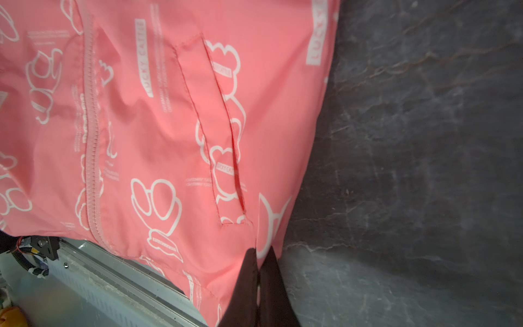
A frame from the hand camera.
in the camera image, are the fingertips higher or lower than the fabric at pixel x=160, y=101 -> lower
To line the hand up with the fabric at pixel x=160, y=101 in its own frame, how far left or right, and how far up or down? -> 6.2 cm to the left, 6.7 cm up
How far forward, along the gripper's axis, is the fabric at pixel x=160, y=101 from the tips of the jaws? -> 5.5 cm
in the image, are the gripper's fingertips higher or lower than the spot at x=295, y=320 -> higher
